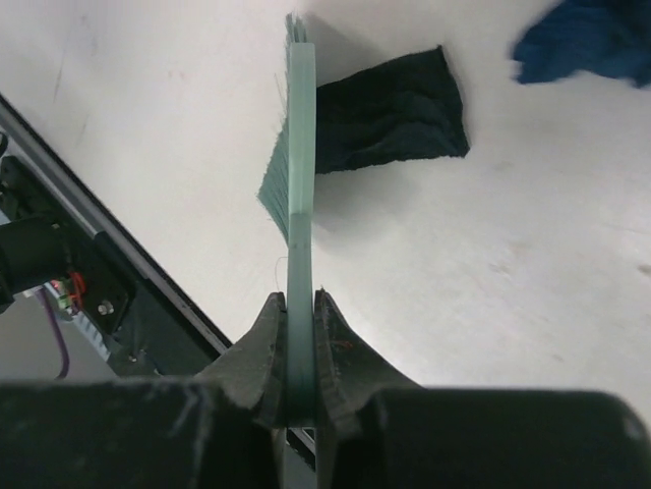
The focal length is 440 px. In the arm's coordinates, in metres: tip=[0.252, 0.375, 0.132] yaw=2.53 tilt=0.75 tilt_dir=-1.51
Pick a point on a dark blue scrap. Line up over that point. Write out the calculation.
Dark blue scrap: pixel (615, 38)
Going straight down, the gripper lands at: (409, 222)
Offset right in the image ~ 0.081 m
Offset up in the image ~ 0.087 m
Image right, in the arm's axes = (cos(yaw), sin(yaw)) = (cos(2.53), sin(2.53)) = (-0.819, 0.574)
Image up, in the arm's axes = (-sin(yaw), cos(yaw)) = (-0.574, -0.819)
Move = offset right * image right + offset up * image up = 0.081 * (-0.819, 0.574) + 0.087 * (-0.574, -0.819) = (-0.116, -0.025) m
New position = tip + move = (0.252, 0.375) + (-0.116, -0.025) = (0.136, 0.350) m
Length of the move = sqrt((-0.116)**2 + (-0.025)**2) = 0.119 m
Lined up to begin with (within 0.02 m)? 0.119 >= 0.02, so no
